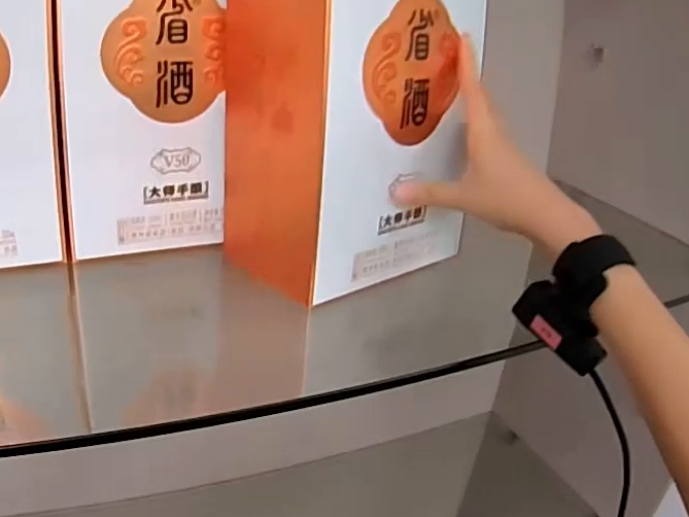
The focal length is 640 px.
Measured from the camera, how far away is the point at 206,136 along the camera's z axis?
47.6 centimetres

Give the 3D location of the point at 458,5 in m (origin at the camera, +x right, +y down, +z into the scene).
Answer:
(0.090, -0.184, 0.438)

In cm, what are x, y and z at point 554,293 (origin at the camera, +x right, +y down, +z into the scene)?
(14.0, 2.2, 40.4)

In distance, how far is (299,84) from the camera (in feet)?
1.283

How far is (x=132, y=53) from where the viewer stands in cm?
42.4

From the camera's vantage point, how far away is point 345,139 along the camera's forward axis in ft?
1.318

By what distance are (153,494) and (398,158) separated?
558 millimetres

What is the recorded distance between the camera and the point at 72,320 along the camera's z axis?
48.6 centimetres

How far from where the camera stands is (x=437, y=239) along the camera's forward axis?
1.698 ft

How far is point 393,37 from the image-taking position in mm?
400

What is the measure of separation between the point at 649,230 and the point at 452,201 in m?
0.382

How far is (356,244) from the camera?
44.4 centimetres

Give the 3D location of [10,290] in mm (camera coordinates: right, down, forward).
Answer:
(-263, 26, 452)

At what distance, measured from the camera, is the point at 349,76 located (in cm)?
38.9
